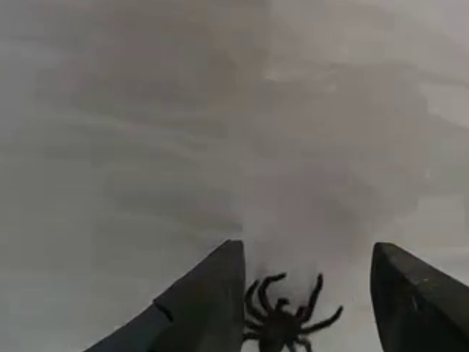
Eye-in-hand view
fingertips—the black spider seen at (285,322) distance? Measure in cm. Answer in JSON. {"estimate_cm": 1.8}
